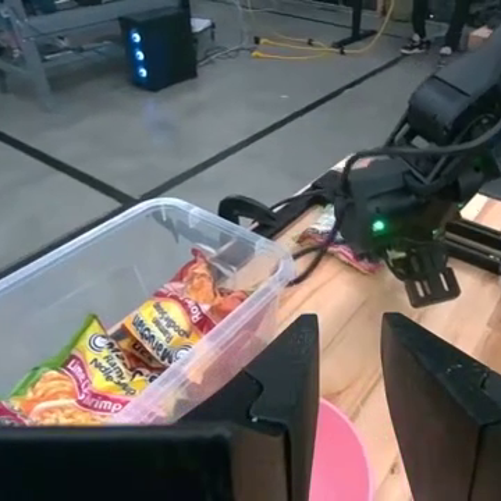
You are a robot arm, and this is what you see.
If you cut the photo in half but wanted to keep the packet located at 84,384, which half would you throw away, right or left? Right.
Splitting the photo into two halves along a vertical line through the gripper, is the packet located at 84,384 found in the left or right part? Left.
